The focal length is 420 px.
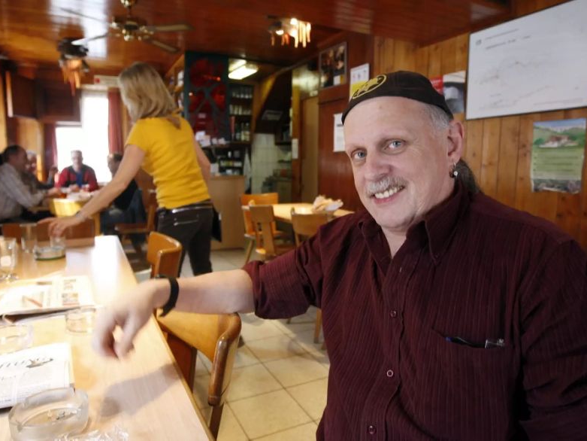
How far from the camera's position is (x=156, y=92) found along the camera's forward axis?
2.26 m

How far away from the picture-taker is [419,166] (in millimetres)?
888

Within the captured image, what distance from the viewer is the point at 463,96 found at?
3468 millimetres

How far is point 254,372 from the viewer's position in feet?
8.04

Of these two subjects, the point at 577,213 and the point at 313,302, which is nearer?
the point at 313,302

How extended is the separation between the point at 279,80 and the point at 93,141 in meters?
4.07

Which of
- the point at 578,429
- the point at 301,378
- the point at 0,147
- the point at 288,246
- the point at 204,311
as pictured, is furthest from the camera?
the point at 0,147

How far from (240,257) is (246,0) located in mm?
3129

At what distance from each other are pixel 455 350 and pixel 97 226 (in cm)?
345

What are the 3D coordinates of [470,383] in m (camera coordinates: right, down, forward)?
(0.32, 0.29, 0.75)

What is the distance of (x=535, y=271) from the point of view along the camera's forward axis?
28.9 inches

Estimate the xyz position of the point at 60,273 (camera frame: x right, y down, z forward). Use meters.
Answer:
(-0.91, 0.21, 1.64)

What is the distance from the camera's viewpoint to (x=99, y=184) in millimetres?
7335

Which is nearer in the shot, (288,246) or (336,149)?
(288,246)

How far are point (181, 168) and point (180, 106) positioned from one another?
4.35m

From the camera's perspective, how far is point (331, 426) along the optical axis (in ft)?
3.13

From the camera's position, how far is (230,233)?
226 inches

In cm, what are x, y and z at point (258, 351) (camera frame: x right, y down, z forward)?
(-23, 85, 272)

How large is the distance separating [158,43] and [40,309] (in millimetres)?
3763

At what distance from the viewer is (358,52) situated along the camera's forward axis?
4.74 m

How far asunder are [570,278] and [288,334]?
245 centimetres

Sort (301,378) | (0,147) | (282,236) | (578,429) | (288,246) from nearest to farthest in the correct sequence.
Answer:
(578,429) < (301,378) < (288,246) < (282,236) < (0,147)
